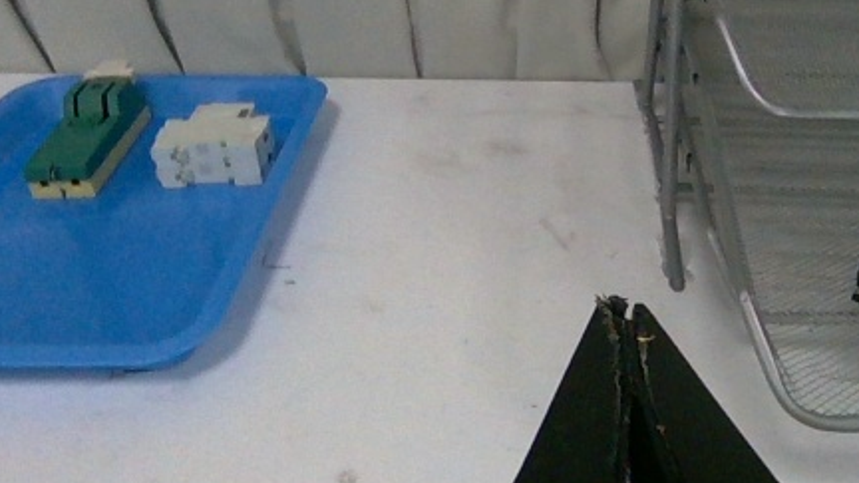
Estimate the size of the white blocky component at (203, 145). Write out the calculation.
Real size ≈ 8.4 cm
Edge pixels: (151, 148), (270, 142)
Size in the image = √((270 − 151)² + (148 − 142)²) = 119 px
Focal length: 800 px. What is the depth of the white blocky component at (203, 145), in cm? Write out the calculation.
Distance from the camera = focal length × real size / size in the image = 800 × 8.4 / 119 = 56.5 cm
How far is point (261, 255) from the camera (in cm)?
51.7
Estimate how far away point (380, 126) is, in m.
0.66
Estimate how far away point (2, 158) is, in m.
0.61
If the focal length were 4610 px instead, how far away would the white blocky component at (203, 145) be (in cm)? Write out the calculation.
Distance from the camera = focal length × real size / size in the image = 4610 × 8.4 / 119 = 325.4 cm
